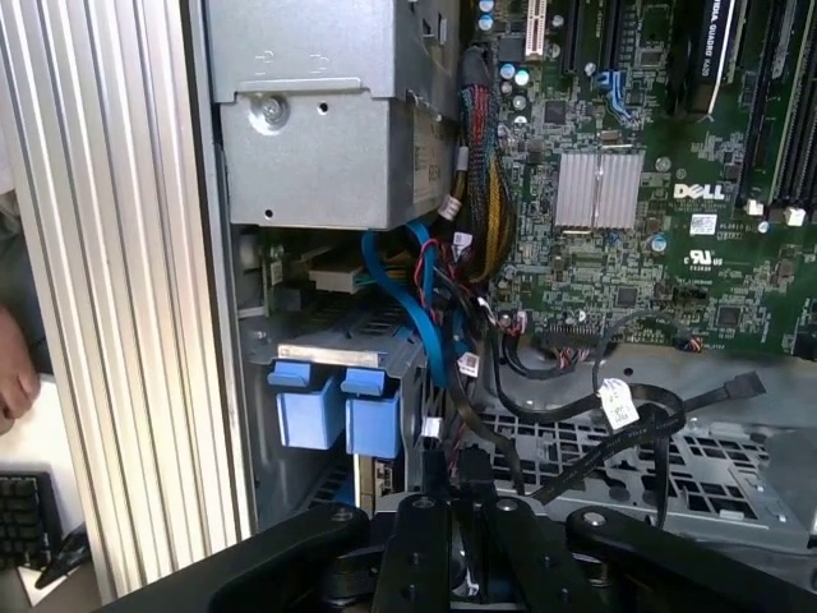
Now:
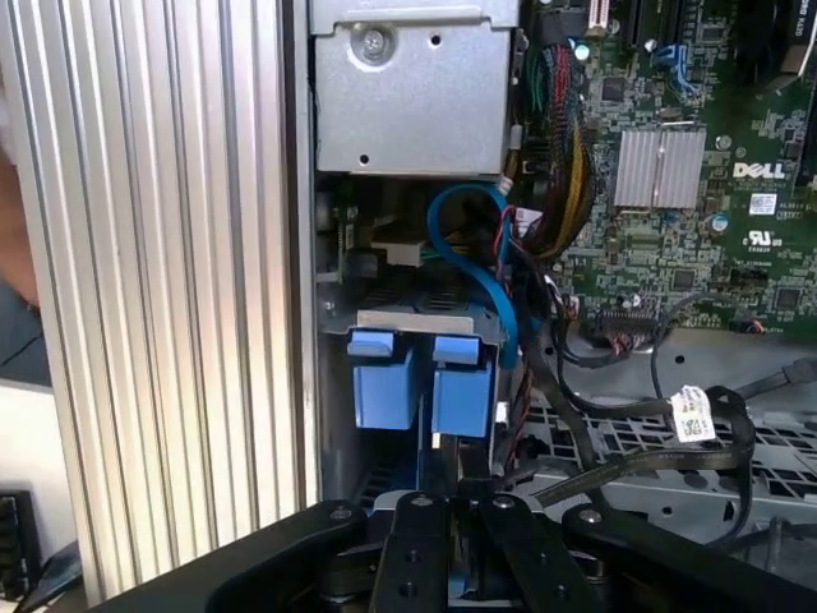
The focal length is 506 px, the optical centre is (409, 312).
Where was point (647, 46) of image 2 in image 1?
[587, 70]
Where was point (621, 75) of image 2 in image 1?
[562, 99]
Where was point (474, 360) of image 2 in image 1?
[378, 392]
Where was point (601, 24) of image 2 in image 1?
[538, 52]
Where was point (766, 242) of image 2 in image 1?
[707, 261]
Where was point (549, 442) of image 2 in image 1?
[491, 451]
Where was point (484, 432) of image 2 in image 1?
[394, 453]
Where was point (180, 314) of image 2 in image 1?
[165, 320]
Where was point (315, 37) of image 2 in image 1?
[220, 105]
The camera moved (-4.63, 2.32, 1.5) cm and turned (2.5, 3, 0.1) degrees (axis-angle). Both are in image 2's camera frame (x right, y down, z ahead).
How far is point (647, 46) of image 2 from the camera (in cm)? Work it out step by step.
In image 1: (587, 70)
Lens distortion: small
Corrected for the turn = (587, 70) rotated by (-2.5, -3, -0.1) degrees = (554, 100)
Disparity in x = 554 − 647 = -93 px
Pixels from centre = 554 − 409 = 145 px
Depth = (focal length × move right − pixels from centre × move ahead) / disparity = (506 × (-4.63) − 145 × 1.5) / (-93) = (-2342.78 − 217.5) / (-93) = -2560.28 / (-93) = 27.5 cm
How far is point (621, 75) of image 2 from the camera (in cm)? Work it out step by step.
In image 1: (562, 99)
Lens distortion: small
Corrected for the turn = (562, 99) rotated by (-2.5, -3, -0.1) degrees = (531, 127)
Disparity in x = 531 − 621 = -90 px
Pixels from centre = 531 − 409 = 122 px
Depth = (focal length × move right − pixels from centre × move ahead) / disparity = (506 × (-4.63) − 122 × 1.5) / (-90) = (-2342.78 − 183) / (-90) = -2525.78 / (-90) = 28.1 cm
